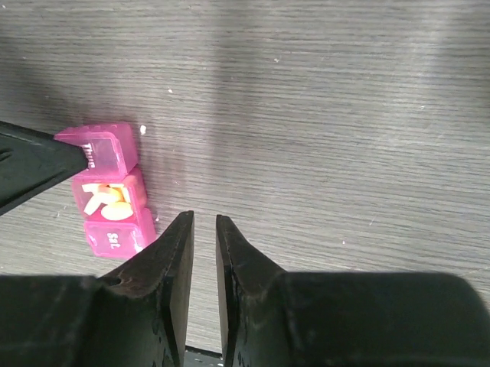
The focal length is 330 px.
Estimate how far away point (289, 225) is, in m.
0.198
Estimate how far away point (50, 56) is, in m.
0.182
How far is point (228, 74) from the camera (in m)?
0.164
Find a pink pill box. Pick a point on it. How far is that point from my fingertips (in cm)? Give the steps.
Where the fingertips would meet: at (201, 222), depth: about 14.9 cm
Pink pill box: at (108, 187), depth: about 18.9 cm
Forward = object depth - fingertip depth = 18.9 - 14.9 = 4.0 cm
Right of the fingertips: about -5.4 cm
Down from the fingertips: about -1.5 cm
Distance = sqrt(forward^2 + right^2 + down^2) = sqrt(4.0^2 + (-5.4)^2 + (-1.5)^2) = 6.9 cm
